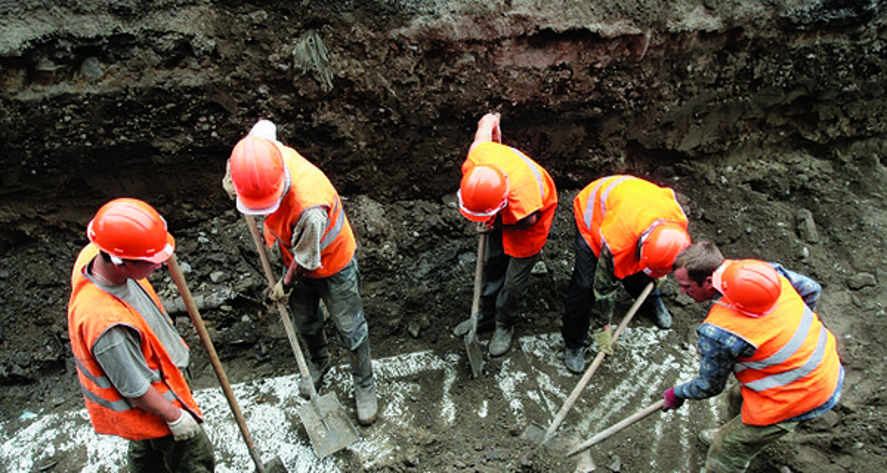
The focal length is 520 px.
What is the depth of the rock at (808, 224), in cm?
474.2
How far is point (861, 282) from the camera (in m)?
4.348
